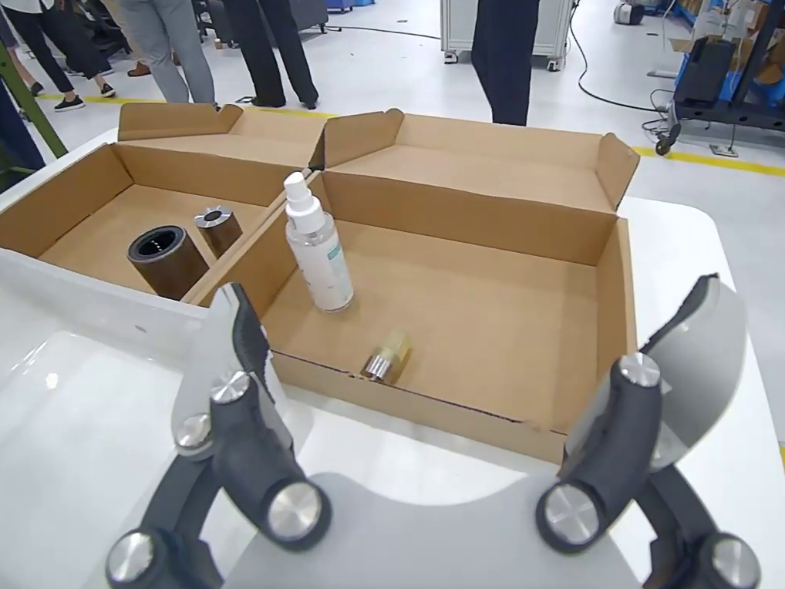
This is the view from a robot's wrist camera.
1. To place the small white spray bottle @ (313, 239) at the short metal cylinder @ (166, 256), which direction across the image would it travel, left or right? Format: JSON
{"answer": "left"}
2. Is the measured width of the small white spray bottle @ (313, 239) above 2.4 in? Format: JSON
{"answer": false}
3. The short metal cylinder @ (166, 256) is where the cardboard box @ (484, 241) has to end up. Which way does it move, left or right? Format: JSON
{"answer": "left"}
